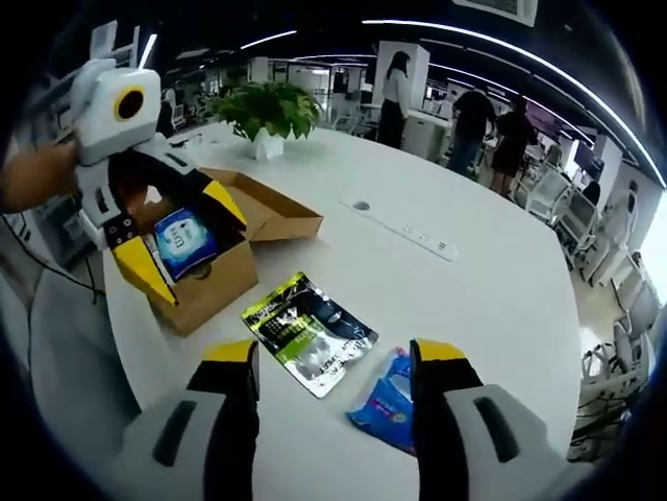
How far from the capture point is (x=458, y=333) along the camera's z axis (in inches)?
11.17

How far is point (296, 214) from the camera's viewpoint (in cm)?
42.7

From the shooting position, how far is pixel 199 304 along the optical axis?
0.247 meters

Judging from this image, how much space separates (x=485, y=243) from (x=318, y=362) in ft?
1.567

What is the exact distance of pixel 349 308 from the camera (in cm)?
31.5

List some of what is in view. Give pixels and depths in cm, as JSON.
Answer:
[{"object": "potted plant", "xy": [266, 110], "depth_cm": 58.0}, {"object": "blue soft packet", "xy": [387, 402], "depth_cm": 17.3}, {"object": "green-and-black pouch", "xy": [307, 332], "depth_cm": 27.7}, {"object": "white table", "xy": [491, 282], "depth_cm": 36.4}, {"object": "blue-and-white pack", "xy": [186, 237], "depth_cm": 35.2}, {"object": "open cardboard shoe box", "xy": [214, 284], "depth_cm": 25.6}]

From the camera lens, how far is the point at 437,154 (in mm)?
2838

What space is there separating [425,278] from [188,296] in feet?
1.231

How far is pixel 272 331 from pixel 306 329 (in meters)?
0.047

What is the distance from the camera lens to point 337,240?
42.6 cm

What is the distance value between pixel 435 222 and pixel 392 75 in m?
2.369

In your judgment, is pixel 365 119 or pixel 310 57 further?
pixel 310 57

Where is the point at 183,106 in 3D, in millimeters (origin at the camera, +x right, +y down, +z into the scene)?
(-3718, -3472, 3670)

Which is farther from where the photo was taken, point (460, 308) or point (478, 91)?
point (478, 91)

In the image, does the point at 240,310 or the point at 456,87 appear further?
the point at 456,87

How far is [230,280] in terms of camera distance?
0.920 ft

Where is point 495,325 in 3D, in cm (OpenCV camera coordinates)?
(28.3, 13.7, 29.0)

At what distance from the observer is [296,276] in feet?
1.098
